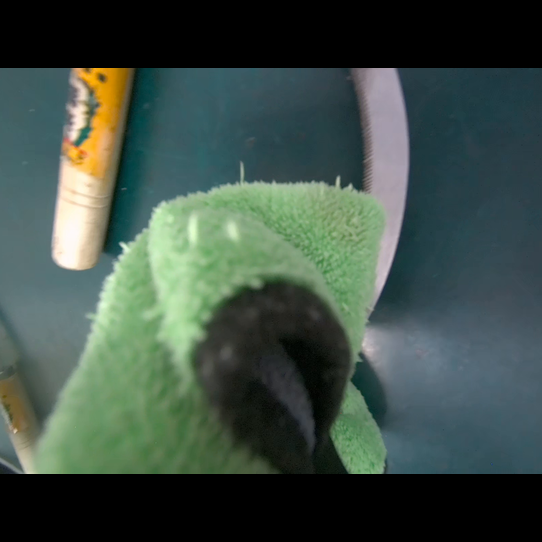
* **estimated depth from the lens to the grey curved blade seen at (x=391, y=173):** 9.1 cm
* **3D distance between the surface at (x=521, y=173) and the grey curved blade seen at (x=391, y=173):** 4.4 cm
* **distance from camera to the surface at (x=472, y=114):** 8.1 cm
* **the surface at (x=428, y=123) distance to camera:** 8.6 cm
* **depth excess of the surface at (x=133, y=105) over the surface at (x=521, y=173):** 5.0 cm
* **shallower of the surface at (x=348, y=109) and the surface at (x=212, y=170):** the surface at (x=348, y=109)
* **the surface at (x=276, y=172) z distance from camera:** 11.1 cm
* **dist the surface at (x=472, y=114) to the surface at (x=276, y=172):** 7.8 cm
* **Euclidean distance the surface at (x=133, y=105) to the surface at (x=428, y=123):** 14.9 cm
